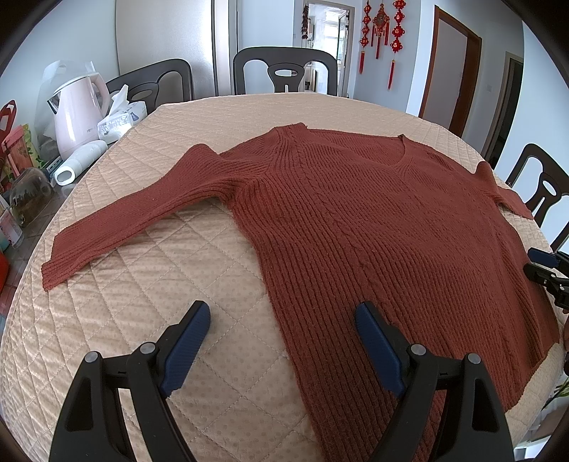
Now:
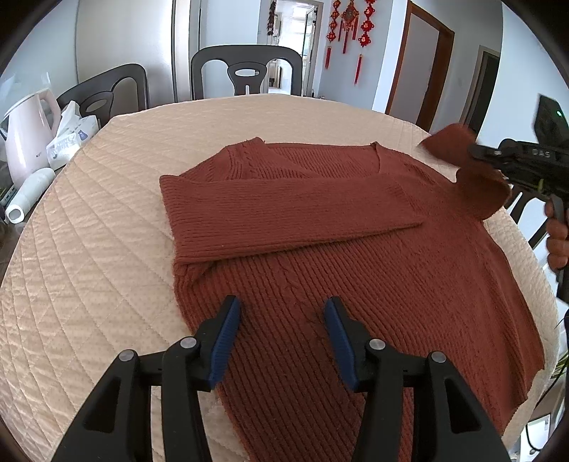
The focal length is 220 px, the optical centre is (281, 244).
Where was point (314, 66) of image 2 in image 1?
[349, 70]
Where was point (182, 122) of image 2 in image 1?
[230, 110]
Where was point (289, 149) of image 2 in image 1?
[327, 134]
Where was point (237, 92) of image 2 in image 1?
[276, 90]
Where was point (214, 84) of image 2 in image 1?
[255, 82]
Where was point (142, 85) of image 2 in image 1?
[187, 79]
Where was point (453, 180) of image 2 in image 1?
[474, 172]
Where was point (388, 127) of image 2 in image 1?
[416, 125]
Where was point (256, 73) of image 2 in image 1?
[294, 74]
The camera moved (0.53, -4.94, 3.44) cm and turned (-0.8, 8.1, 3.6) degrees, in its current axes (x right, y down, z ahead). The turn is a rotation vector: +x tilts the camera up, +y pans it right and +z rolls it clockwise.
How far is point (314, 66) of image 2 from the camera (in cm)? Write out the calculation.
Match in image 1: (349, 70)
Lens distortion: too large to triangulate
Depth: about 247.6 cm
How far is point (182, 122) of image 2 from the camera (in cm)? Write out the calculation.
Match in image 1: (230, 110)
Lens distortion: too large to triangulate
Depth: about 33.3 cm
